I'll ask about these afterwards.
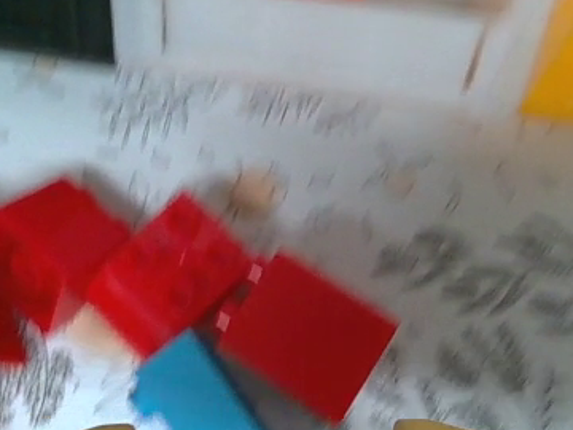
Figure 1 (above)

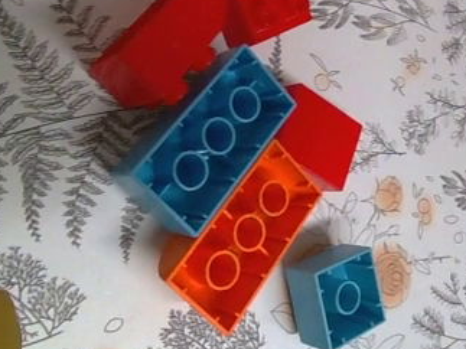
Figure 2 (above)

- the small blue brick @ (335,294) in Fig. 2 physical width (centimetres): 3.7
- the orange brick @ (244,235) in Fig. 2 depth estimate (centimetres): 20.3
